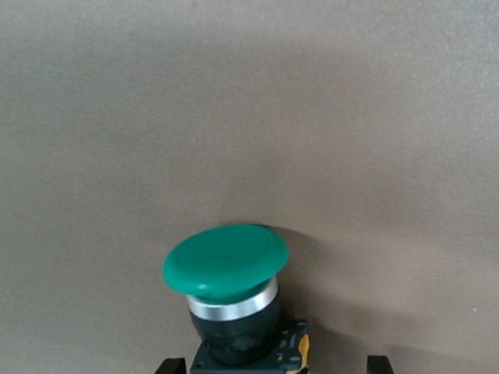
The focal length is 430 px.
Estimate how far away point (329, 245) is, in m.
0.15
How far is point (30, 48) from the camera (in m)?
0.14
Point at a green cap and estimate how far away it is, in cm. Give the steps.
Position in the image: (219, 263)
Endpoints: (170, 286), (281, 241)
Size in the image = sqrt((281 - 170)^2 + (286 - 241)^2) = 120 px
Real size: about 3.7 cm
Depth = focal length * real size / size in the image = 430 * 3.7 / 120 = 13.3 cm
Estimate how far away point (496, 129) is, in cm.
13.0
